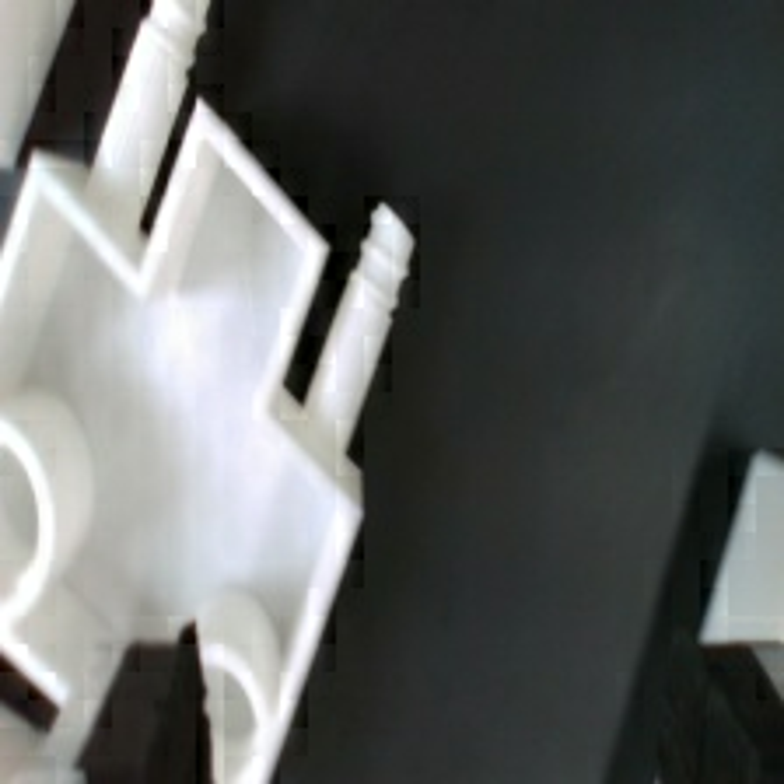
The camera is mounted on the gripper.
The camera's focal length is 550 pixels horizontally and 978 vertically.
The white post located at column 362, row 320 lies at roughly 16.4 cm from the camera.
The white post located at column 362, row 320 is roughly 1.4 cm across.
